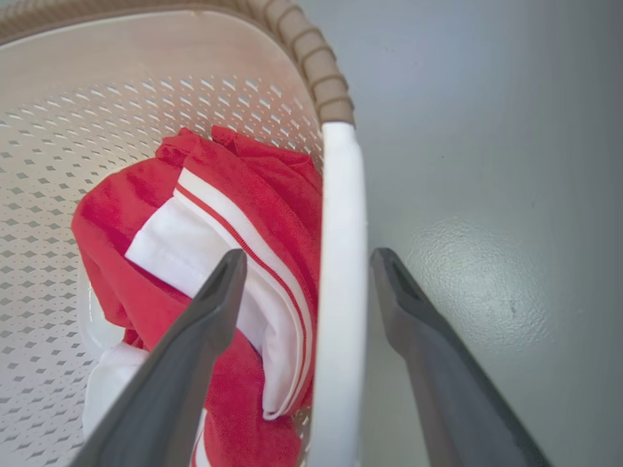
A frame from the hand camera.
Please compute the straight-line distance between the point at (14, 199) and the point at (552, 255).
(A) 64.4 cm (B) 11.1 cm (C) 35.8 cm (D) 20.0 cm
-> (C)
Looking at this photo, what's the depth of the point at (24, 365)?
(A) 30.5 cm (B) 21.4 cm (C) 43.5 cm
-> (B)
What's the z-distance of the point at (552, 255) from the camera?
(A) 19.5 cm (B) 9.1 cm
-> (A)
What's the distance between the point at (513, 148) and the point at (431, 54)?
(A) 8.8 cm (B) 4.4 cm (C) 2.2 cm (D) 1.1 cm
-> (A)
Estimate the distance between the camera and the point at (513, 148).
(A) 12.6 cm (B) 20.6 cm
-> (B)
Range to the point at (85, 324)?
(A) 55.5 cm (B) 11.5 cm (C) 25.3 cm
-> (C)
What's the range from the camera to the point at (579, 120)?
(A) 4.4 cm (B) 19.7 cm (C) 9.3 cm (D) 41.7 cm
-> (B)
What distance is the point at (14, 199) from the camera at?
(A) 20.8 cm (B) 2.8 cm (C) 10.6 cm (D) 5.4 cm
-> (A)
